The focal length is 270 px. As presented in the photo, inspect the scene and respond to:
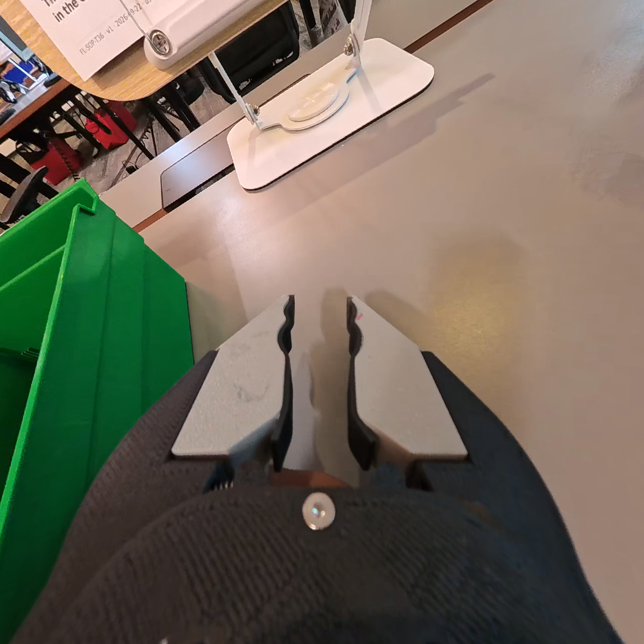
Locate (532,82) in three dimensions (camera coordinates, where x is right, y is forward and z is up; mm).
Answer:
(169, 217, 192)

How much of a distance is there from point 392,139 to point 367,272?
14.7 cm

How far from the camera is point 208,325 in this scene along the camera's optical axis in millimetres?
229

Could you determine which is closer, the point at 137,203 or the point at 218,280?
the point at 218,280

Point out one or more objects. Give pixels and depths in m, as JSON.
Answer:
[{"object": "green bin", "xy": [104, 313], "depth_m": 0.149}]

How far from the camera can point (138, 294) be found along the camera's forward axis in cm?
18.4

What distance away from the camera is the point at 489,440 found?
0.216ft

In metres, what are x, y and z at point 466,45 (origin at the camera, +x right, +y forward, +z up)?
(0.144, 0.270, 0.276)

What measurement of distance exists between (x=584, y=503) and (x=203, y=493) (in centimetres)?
14.6

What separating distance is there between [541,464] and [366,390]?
10.1 cm

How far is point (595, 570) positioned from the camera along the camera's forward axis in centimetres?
10.1

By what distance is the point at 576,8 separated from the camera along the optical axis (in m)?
0.24

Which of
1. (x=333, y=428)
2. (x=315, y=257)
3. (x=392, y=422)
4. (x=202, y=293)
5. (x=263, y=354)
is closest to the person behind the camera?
(x=392, y=422)

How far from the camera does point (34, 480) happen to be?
0.09 meters

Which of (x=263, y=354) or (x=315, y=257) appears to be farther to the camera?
(x=315, y=257)

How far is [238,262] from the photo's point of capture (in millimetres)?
251

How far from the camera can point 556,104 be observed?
0.20m

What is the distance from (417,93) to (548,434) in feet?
1.00
